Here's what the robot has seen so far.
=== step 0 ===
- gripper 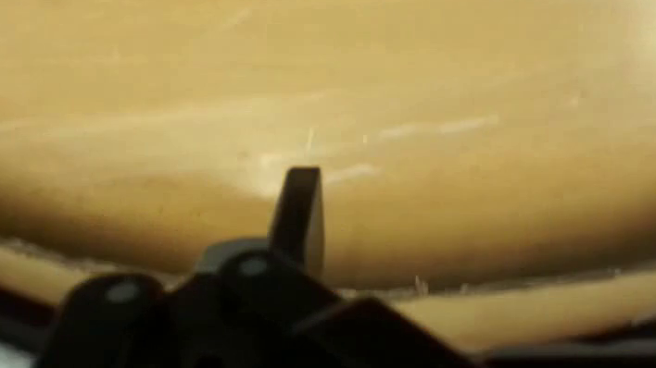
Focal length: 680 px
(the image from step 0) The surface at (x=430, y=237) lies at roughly 0.418 m from the camera.
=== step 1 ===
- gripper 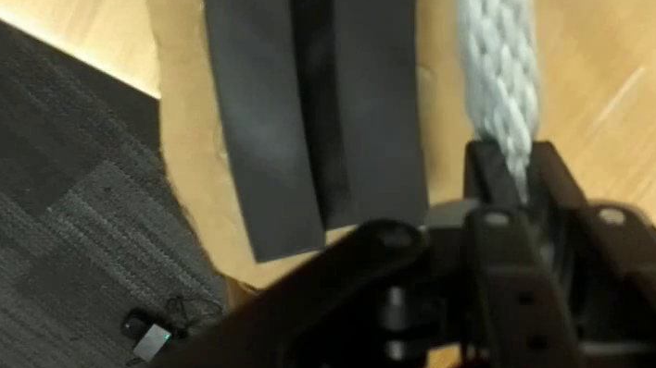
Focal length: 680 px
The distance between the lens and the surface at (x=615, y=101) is 0.305 m.
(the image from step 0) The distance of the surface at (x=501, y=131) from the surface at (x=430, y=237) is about 0.082 m.
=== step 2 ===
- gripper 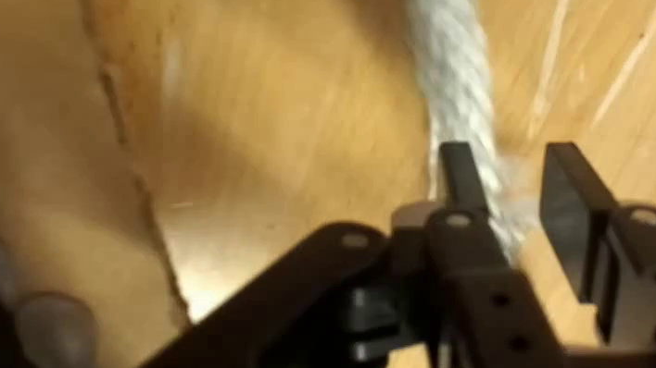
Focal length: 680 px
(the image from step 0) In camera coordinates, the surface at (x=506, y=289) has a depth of 0.370 m.
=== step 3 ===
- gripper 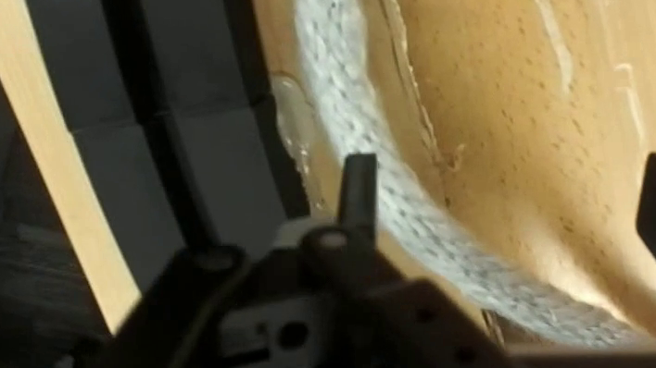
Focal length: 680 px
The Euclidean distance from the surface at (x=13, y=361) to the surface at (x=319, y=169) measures 1.723 m.
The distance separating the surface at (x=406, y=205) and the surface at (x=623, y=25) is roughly 0.106 m.
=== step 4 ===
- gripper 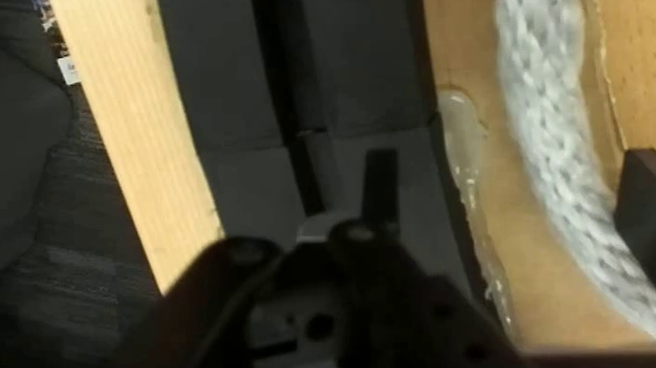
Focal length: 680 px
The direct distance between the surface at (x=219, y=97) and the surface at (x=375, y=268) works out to 0.083 m.
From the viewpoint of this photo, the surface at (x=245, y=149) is 0.180 m away.
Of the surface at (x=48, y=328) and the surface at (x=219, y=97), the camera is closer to the surface at (x=219, y=97).
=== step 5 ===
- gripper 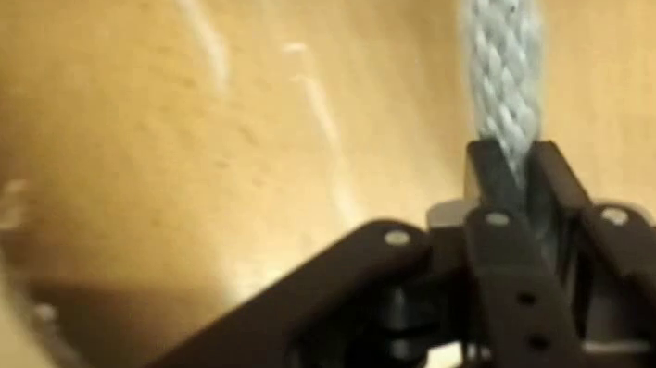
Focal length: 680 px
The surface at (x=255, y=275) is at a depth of 0.207 m.
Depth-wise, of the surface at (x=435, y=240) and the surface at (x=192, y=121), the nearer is the surface at (x=435, y=240).
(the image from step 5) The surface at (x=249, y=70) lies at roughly 0.184 m from the camera.
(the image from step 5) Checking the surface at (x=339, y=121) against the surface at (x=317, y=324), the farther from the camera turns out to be the surface at (x=339, y=121).
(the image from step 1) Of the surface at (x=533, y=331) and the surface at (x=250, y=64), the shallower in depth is the surface at (x=533, y=331).
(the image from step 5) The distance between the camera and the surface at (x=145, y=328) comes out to 0.212 m.
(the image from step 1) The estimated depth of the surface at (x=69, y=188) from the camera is 1.330 m.
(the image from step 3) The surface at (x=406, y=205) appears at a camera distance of 0.204 m.
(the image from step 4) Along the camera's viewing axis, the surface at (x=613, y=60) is 0.212 m out.
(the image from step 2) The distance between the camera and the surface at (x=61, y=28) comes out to 0.095 m.
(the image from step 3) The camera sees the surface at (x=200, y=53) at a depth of 0.200 m.
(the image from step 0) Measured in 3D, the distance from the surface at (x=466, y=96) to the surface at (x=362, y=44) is 0.065 m.
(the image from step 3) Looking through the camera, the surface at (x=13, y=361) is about 1.724 m away.
